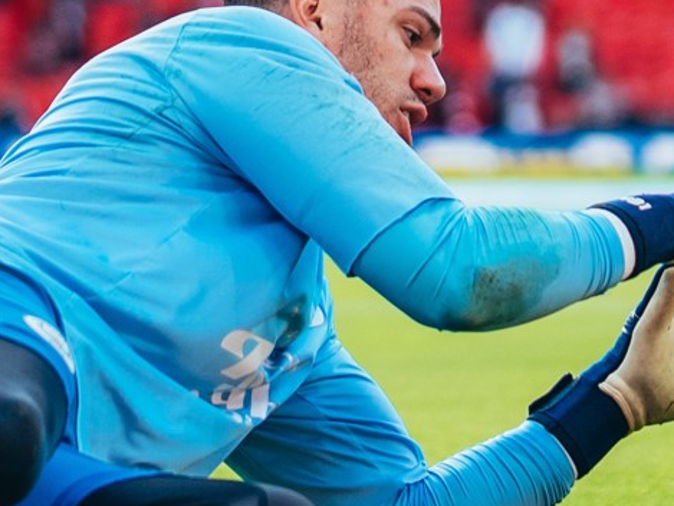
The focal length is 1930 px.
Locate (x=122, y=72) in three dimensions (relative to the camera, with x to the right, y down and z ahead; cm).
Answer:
(-37, -31, 330)

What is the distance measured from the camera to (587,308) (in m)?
10.4

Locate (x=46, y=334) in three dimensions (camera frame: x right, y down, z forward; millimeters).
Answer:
(-438, 123, 2908)

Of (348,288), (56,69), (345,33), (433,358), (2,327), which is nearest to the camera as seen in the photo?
(2,327)

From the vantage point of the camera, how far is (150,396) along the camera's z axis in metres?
3.12

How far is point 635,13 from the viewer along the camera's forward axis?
28.3 metres

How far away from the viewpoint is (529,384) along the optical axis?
741 centimetres

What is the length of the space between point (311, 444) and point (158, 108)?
0.86 meters

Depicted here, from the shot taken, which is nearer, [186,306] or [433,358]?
[186,306]

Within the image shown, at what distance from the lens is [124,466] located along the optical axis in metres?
3.10

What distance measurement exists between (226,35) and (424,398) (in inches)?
155

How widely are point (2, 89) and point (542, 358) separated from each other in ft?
64.5

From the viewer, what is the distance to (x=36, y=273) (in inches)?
119

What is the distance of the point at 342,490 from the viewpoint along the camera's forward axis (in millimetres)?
3769

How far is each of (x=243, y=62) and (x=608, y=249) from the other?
67 centimetres

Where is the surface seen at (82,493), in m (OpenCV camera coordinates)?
(-0.38, 0.36, 2.88)

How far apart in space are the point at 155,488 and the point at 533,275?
69cm

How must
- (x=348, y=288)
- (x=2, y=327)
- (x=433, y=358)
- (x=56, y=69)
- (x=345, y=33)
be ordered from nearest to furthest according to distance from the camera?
(x=2, y=327) < (x=345, y=33) < (x=433, y=358) < (x=348, y=288) < (x=56, y=69)

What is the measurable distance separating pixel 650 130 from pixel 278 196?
69.1 ft

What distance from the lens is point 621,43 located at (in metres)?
28.1

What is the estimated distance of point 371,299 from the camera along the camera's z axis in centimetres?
1125

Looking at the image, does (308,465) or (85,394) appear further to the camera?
(308,465)

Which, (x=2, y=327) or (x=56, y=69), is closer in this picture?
(x=2, y=327)
